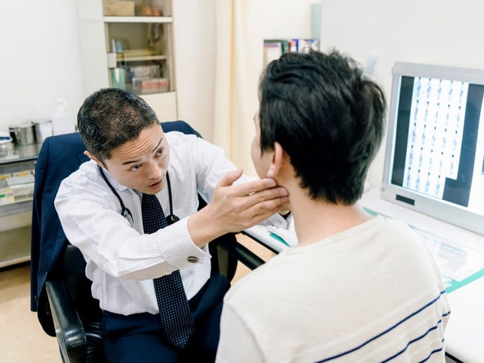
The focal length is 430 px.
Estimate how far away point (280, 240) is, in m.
1.519
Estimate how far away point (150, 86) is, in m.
3.072
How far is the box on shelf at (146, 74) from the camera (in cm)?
310.1
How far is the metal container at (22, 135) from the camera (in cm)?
258.6
